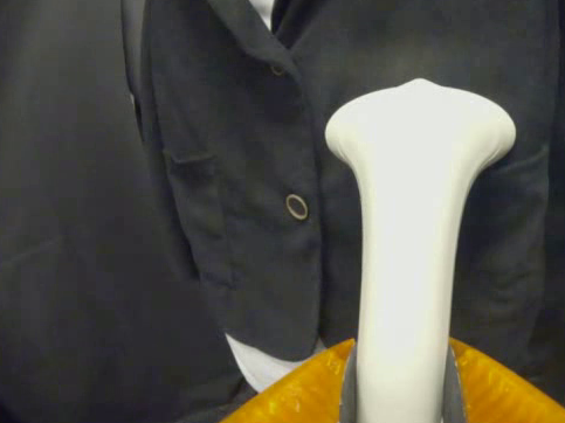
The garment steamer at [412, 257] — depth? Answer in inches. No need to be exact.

5 in.

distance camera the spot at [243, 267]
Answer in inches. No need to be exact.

14 in.

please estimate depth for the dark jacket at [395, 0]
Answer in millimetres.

200 mm.

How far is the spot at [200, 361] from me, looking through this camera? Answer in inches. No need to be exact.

51 in.

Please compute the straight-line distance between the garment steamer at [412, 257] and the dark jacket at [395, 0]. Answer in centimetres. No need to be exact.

19 cm.

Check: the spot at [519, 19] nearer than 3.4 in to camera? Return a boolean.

False

